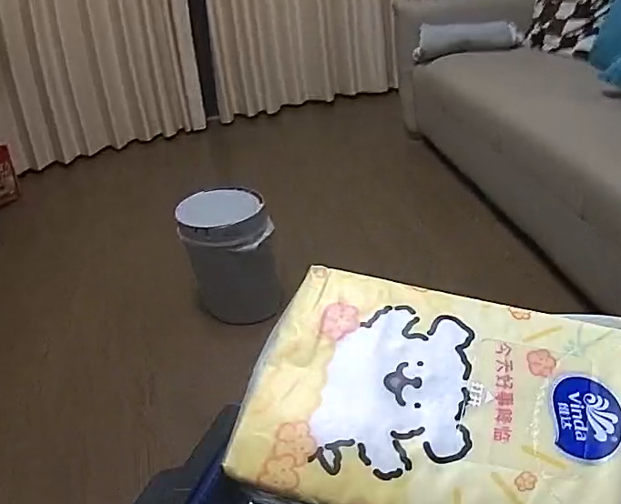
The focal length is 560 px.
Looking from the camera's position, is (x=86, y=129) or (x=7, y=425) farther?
(x=86, y=129)

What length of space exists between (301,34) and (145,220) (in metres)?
1.262

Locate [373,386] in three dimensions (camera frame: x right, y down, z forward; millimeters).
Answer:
(10, 23, 94)

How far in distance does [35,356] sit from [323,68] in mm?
1945

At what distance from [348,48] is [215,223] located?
1775 millimetres

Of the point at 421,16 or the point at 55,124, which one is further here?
the point at 55,124

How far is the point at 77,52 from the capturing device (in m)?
2.446

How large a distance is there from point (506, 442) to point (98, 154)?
9.559ft

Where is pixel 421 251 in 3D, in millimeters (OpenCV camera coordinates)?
(298, -2, 1498)

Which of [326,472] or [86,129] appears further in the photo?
[86,129]

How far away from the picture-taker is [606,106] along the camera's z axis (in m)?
1.230

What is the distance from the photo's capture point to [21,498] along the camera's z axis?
98.7cm

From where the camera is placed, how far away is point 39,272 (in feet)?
5.799

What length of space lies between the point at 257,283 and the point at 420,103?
106.2 centimetres

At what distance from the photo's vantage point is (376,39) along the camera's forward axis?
2.662 metres

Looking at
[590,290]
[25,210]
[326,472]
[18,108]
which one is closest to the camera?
[326,472]

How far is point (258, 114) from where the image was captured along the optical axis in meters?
2.775

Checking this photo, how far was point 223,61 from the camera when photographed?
8.566 feet

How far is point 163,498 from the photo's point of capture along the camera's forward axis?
0.272 feet

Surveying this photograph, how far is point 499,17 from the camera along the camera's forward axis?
192.2cm

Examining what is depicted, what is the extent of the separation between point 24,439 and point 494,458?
4.341ft

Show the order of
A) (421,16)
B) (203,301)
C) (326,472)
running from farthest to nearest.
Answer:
(421,16) → (203,301) → (326,472)

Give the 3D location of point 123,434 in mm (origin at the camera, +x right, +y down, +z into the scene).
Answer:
(-412, 376, 1108)
